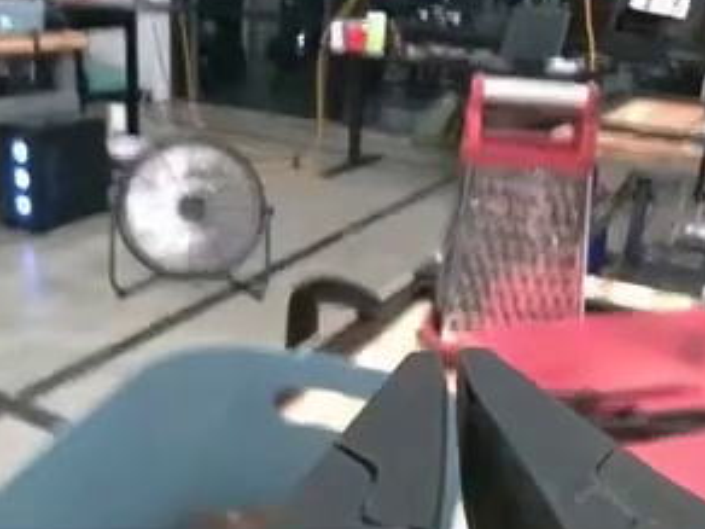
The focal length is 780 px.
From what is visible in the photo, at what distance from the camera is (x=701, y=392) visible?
69.5cm

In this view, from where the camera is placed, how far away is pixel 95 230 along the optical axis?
3.810m

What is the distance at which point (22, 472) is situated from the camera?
34.5cm

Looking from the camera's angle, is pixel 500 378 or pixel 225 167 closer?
pixel 500 378

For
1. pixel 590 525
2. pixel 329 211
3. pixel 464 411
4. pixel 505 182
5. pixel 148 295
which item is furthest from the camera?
pixel 329 211

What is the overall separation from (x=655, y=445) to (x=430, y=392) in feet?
1.471

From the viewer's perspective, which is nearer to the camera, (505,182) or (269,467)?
(269,467)

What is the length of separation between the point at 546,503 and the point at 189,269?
123.37 inches

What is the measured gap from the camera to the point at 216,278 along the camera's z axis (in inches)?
125.33

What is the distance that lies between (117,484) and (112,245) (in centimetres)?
308.7

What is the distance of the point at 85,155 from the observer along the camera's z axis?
3.843 m

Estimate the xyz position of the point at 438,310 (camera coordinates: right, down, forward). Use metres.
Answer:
(0.082, 0.043, 0.740)

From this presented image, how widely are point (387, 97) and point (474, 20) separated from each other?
2.485 feet

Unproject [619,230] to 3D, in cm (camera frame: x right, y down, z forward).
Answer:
(112.8, -14.3, 324.7)

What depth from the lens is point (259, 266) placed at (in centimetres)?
340.4

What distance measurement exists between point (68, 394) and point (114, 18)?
8.957ft

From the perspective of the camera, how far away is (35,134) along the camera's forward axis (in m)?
3.612

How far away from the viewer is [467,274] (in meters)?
0.701

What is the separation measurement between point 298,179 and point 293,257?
1.457 m

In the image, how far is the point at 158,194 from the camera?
122.09 inches

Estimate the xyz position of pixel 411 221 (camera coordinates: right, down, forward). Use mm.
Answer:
(330, -241, 4299)

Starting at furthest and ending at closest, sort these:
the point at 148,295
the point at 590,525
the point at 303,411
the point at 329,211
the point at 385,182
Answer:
1. the point at 385,182
2. the point at 329,211
3. the point at 148,295
4. the point at 303,411
5. the point at 590,525

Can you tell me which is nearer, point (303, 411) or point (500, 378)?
point (500, 378)
